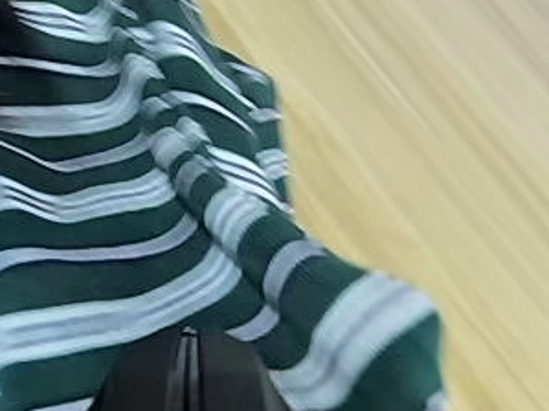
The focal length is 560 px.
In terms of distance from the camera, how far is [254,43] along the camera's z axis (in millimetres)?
271

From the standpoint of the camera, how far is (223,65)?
0.235m

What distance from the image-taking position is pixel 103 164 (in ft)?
0.557

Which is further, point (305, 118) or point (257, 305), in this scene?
point (305, 118)

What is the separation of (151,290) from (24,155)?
0.054 m

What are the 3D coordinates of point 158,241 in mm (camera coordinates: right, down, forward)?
(-34, 10, 163)

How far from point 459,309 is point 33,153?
16.9 centimetres

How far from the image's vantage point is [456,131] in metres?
0.315

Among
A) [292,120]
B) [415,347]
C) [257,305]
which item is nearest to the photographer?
[415,347]

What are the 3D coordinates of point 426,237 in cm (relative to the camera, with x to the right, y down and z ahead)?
(6.3, 1.4, 24.7)

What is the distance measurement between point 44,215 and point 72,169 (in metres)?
0.020

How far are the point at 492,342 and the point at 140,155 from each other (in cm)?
15.3

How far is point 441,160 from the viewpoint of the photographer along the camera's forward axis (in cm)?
29.1

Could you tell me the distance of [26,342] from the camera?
0.128m

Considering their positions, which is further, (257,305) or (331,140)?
(331,140)

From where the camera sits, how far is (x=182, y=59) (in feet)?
0.702

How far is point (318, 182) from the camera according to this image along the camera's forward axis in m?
0.234

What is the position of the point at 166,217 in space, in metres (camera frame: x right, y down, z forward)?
(-0.033, 0.004, 0.169)

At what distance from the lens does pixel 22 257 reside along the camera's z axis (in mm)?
139

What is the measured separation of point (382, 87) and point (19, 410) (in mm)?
243

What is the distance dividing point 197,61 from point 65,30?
0.162ft

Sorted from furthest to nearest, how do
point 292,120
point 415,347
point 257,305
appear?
point 292,120 > point 257,305 > point 415,347
